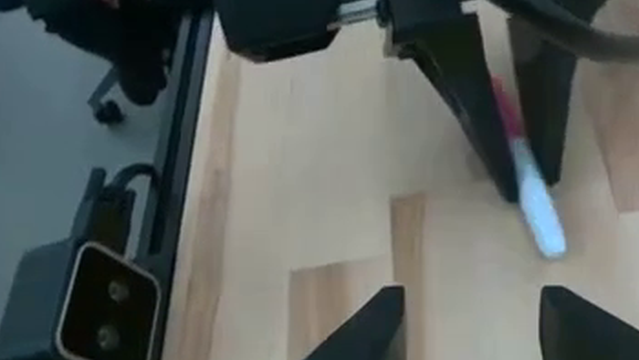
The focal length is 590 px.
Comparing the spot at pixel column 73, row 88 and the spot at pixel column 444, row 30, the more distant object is the spot at pixel column 73, row 88.
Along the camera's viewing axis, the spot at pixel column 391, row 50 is 221 mm out.
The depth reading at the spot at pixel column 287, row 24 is 199 mm.
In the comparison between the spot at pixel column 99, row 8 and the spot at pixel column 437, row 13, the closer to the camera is the spot at pixel column 437, row 13.
